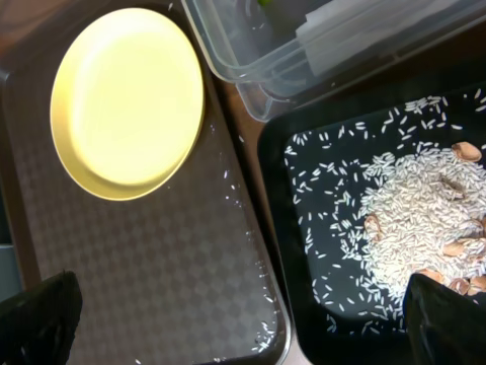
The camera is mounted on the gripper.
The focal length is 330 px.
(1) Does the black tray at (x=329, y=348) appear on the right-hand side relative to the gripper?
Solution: yes
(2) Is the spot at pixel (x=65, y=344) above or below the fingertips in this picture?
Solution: below
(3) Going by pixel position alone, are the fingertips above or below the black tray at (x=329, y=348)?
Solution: above
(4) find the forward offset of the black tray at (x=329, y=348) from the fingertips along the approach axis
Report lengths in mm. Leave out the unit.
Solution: 106
